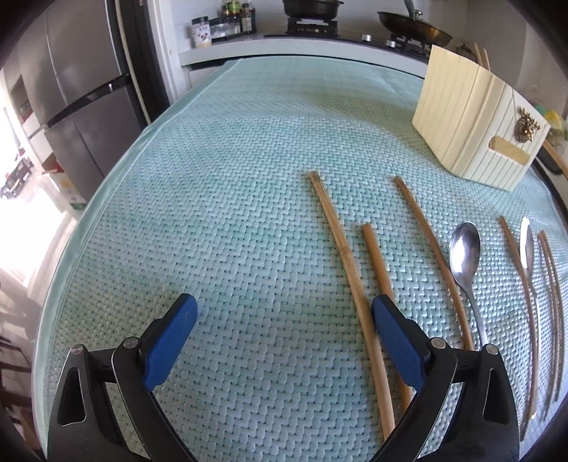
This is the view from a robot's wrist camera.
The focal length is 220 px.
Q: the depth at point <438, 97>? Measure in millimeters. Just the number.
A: 159
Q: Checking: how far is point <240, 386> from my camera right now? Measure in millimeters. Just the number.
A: 88
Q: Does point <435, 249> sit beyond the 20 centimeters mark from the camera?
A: No
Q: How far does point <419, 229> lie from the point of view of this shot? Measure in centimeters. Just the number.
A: 13.8
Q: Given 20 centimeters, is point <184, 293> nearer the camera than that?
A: Yes
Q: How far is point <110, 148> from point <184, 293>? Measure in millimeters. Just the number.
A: 966
